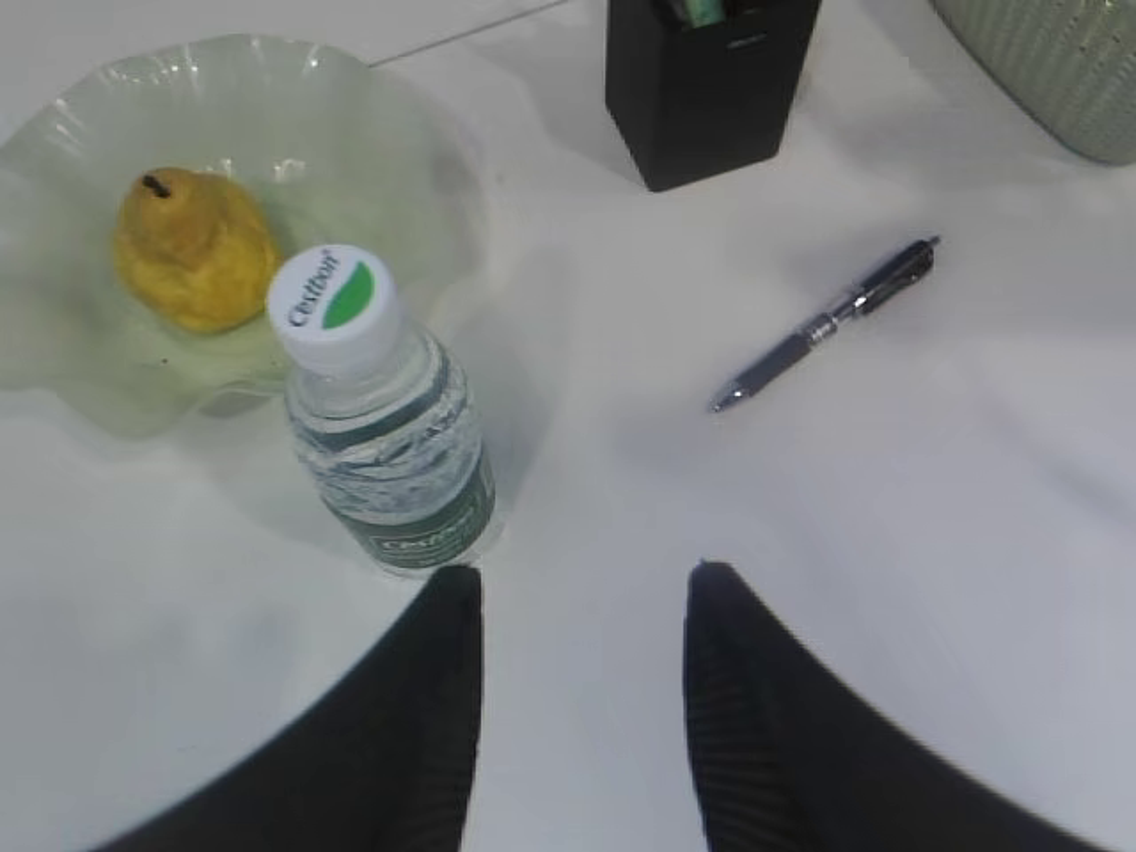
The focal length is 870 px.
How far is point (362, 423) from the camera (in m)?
0.249
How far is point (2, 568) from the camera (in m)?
0.376
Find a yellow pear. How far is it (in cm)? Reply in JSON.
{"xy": [196, 249], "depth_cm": 37.2}
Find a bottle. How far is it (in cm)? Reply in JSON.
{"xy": [380, 400], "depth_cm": 24.5}
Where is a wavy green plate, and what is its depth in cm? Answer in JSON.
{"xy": [322, 134], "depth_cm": 45.0}
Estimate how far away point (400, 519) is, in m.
0.291
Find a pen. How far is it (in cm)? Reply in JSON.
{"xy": [909, 267], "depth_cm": 42.1}
